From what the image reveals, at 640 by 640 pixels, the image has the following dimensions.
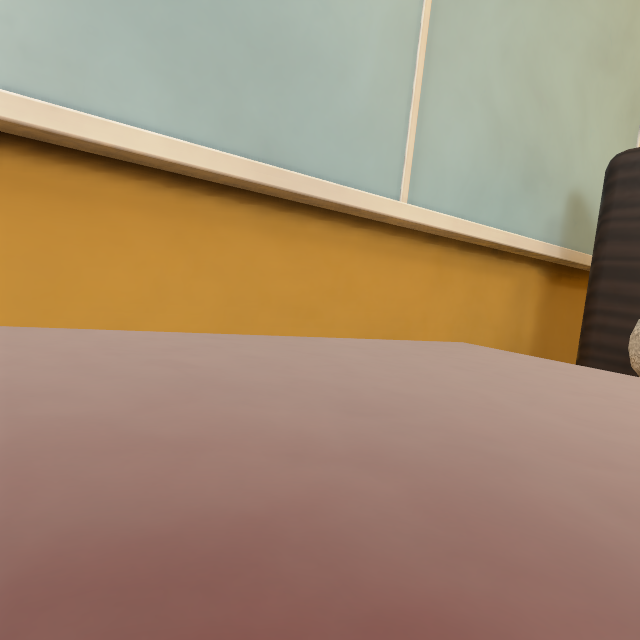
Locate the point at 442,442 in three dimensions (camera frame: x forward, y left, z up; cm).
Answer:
(18.4, -5.3, -5.3)

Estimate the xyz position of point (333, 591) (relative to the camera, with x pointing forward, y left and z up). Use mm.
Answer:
(85, -3, -55)

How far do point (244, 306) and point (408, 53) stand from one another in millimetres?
576

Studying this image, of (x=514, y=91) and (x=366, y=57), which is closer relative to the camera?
(x=366, y=57)

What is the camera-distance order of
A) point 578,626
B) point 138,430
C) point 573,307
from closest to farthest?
1. point 578,626
2. point 138,430
3. point 573,307

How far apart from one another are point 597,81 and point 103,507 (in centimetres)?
153.3

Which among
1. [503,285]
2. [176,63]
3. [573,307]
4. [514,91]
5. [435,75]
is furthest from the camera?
[573,307]

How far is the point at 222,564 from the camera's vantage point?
9.0 cm

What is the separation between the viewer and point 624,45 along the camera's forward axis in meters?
1.24

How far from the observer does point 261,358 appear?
0.34m

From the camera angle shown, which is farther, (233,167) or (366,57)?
(366,57)

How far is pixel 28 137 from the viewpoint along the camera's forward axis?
55.3 centimetres

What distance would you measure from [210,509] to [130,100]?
61.4 centimetres

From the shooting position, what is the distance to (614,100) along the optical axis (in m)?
1.25

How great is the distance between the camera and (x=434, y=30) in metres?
0.84

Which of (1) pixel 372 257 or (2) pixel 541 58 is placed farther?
(2) pixel 541 58

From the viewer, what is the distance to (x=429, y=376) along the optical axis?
0.34 meters

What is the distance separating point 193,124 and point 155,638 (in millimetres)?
659

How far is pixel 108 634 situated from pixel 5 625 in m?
0.02

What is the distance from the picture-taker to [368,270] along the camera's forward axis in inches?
35.28

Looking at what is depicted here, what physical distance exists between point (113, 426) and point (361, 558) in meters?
0.11

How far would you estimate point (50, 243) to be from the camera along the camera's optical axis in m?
0.59

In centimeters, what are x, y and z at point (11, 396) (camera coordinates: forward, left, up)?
(18.2, 13.2, -3.3)
